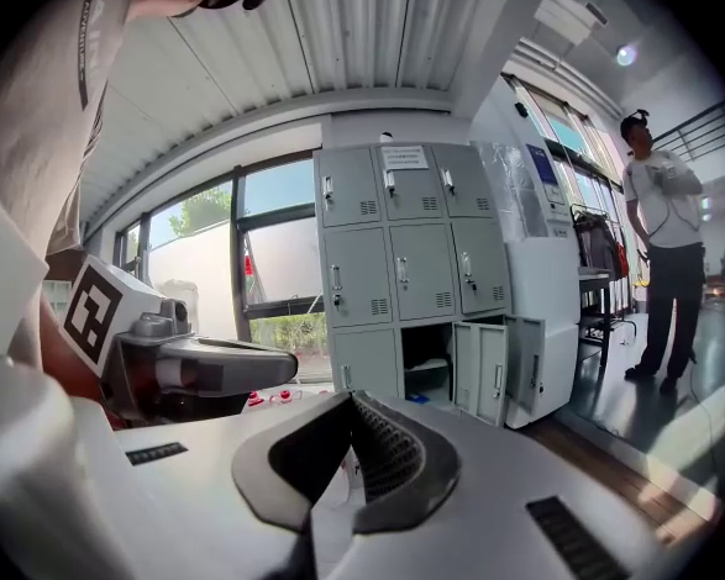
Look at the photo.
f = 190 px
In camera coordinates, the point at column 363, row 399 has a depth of 0.094 metres.
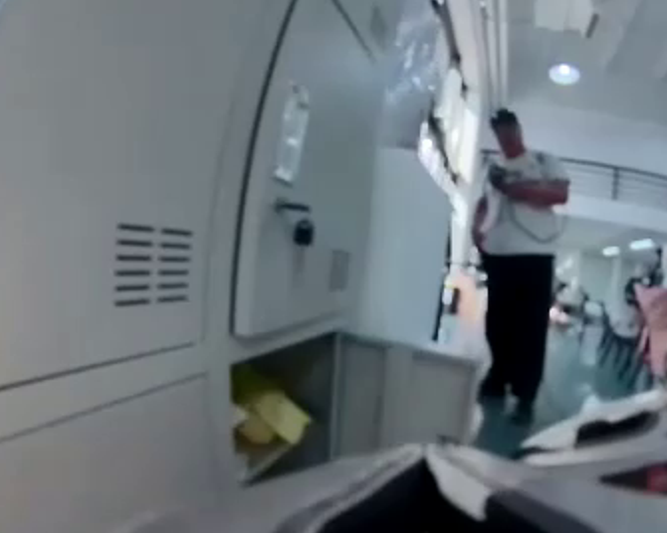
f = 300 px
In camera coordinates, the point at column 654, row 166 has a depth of 3.624 metres.
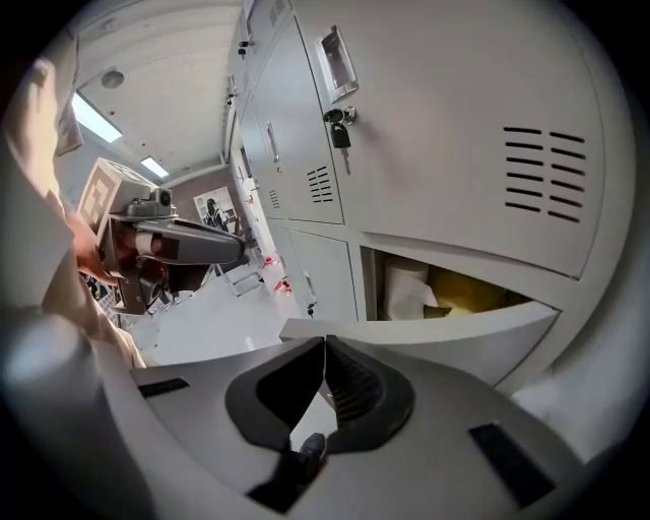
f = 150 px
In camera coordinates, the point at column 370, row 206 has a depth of 0.174 metres.
